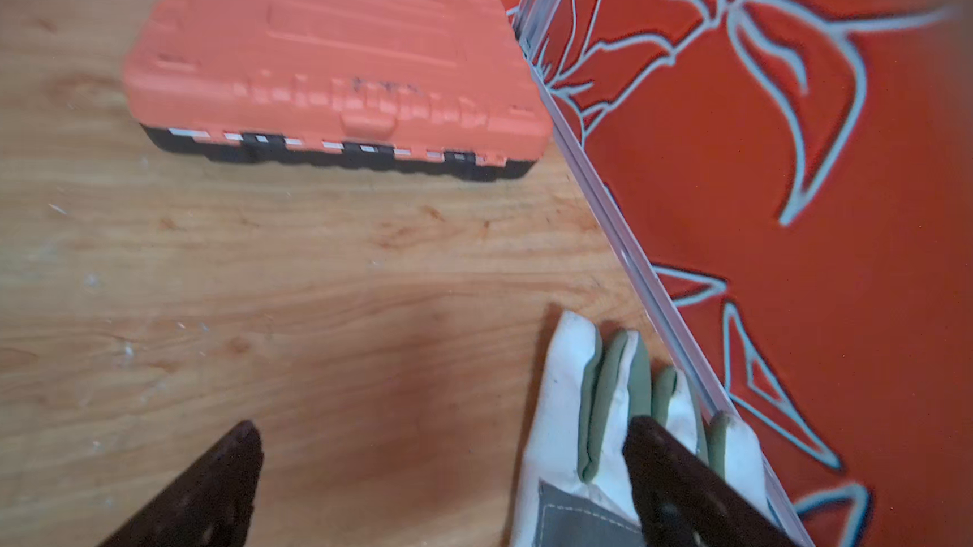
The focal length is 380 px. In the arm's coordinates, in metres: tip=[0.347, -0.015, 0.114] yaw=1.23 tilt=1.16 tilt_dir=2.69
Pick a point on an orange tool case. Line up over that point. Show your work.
Orange tool case: pixel (283, 63)
Where the gripper would land: (386, 490)
Gap right in the image ≈ -0.096 m
Gap up in the image ≈ 0.202 m
Image right, in the arm's axes = (cos(yaw), sin(yaw)) = (cos(1.23), sin(1.23)) = (0.334, 0.942)
Image up, in the arm's axes = (-sin(yaw), cos(yaw)) = (-0.942, 0.334)
Move = gap right × image right + gap up × image up = -0.096 × (0.334, 0.942) + 0.202 × (-0.942, 0.334) = (-0.222, -0.023) m
Target = tip + move = (0.347, -0.015) + (-0.222, -0.023) = (0.125, -0.038) m
Distance to move = √((-0.222)² + (-0.023)²) = 0.223 m
Lined up already (within 0.02 m)? 0.223 ≥ 0.02, so no
